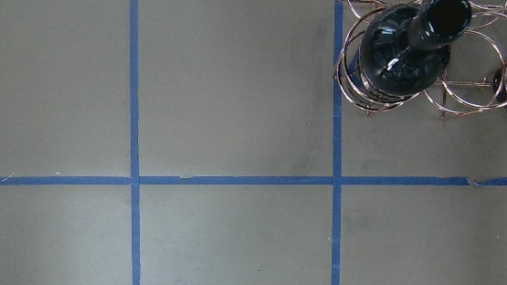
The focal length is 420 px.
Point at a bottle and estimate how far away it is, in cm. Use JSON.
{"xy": [404, 50], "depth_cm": 30.9}
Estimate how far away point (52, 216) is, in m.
0.521
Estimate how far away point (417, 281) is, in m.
0.508
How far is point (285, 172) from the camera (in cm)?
50.6
